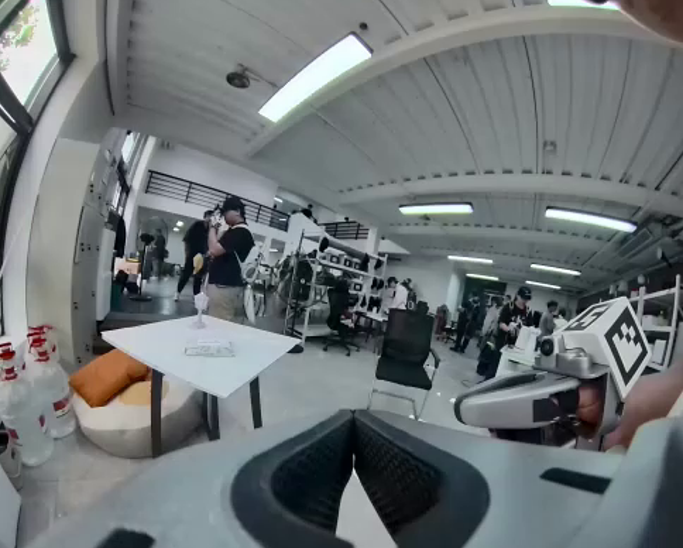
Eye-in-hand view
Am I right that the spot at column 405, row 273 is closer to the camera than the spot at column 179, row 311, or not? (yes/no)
No
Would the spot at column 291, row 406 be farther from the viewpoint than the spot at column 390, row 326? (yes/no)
No
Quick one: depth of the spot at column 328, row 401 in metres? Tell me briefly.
Approximately 1.88 m.
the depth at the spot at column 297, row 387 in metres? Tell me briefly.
The depth is 2.04 m.
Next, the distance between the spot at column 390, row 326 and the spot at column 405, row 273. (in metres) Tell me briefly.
Around 3.72 m.
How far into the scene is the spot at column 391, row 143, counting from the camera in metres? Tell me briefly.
2.45 m.
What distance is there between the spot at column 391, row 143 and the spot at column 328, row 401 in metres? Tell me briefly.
Close to 3.05 m.
